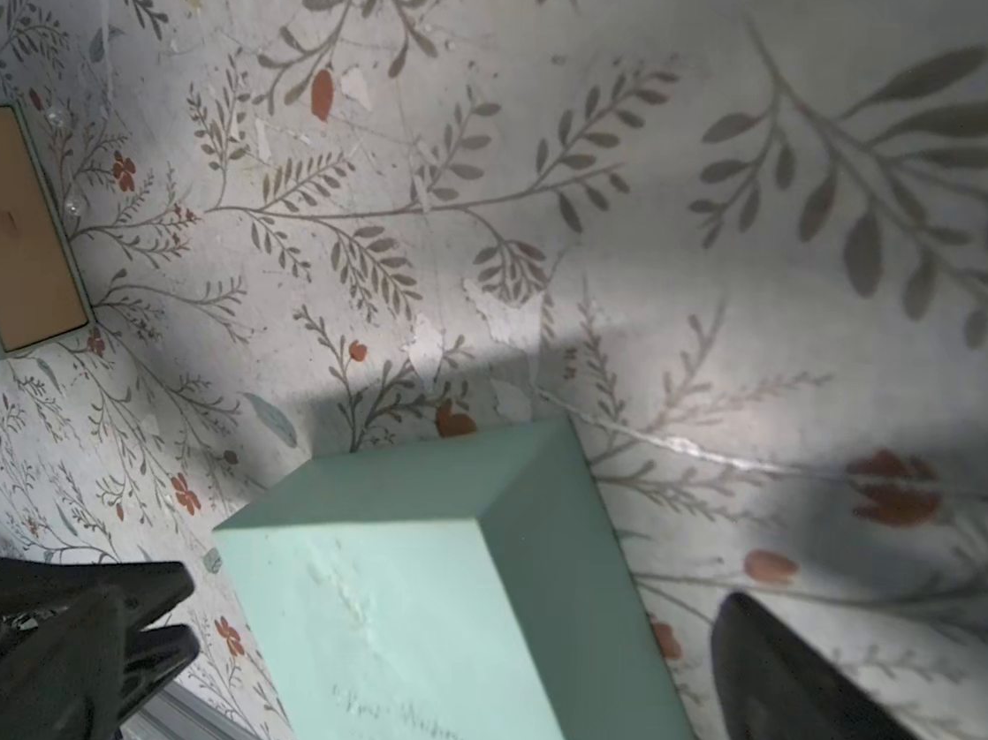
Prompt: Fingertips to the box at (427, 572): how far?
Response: 0.9 centimeters

